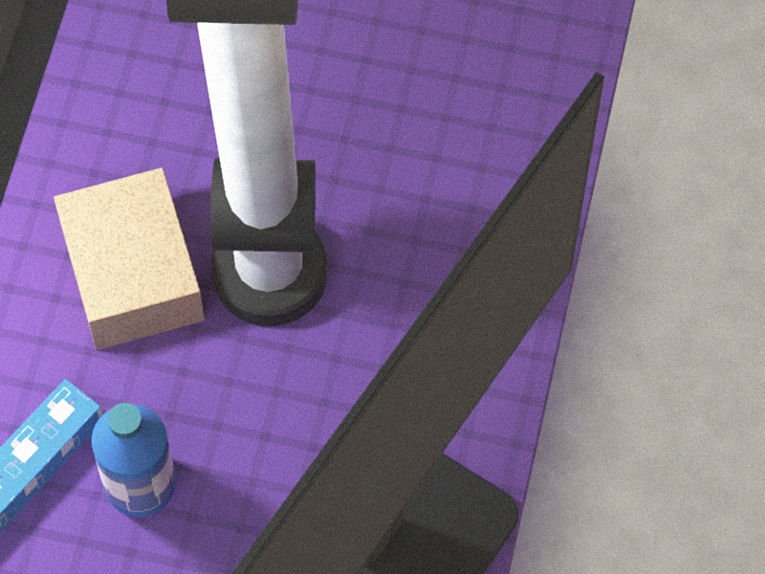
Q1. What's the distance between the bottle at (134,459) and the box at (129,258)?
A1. The distance separating the bottle at (134,459) and the box at (129,258) is roughly 0.24 m.

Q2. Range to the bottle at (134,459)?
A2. The distance from the camera to the bottle at (134,459) is 2.29 m.

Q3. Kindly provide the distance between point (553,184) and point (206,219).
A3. Measured in 3D, the distance from point (553,184) to point (206,219) is 0.53 m.

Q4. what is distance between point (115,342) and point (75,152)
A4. The actual distance between point (115,342) and point (75,152) is close to 0.22 m.

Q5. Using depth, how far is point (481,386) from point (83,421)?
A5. The segment joining point (481,386) and point (83,421) has a length of 0.39 m.

